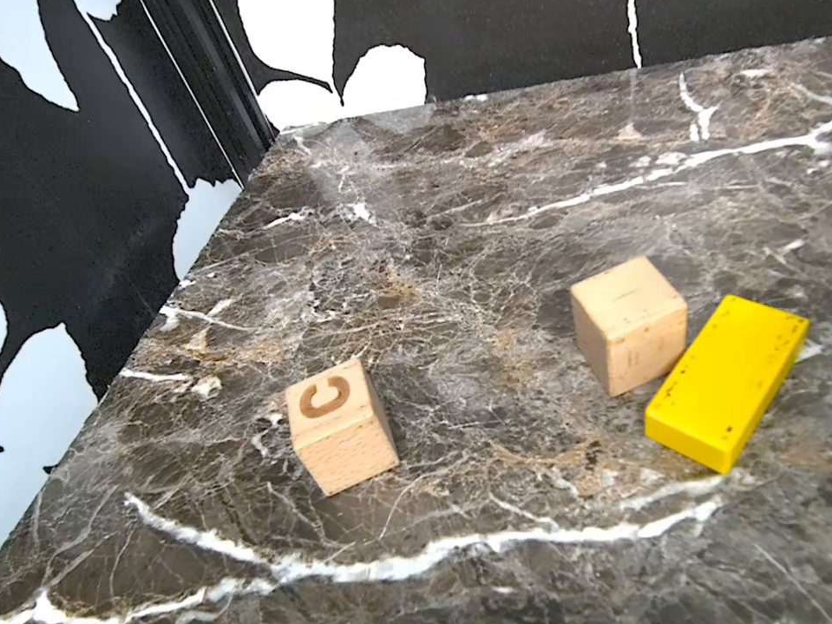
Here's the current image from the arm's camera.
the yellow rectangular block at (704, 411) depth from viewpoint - 7 in
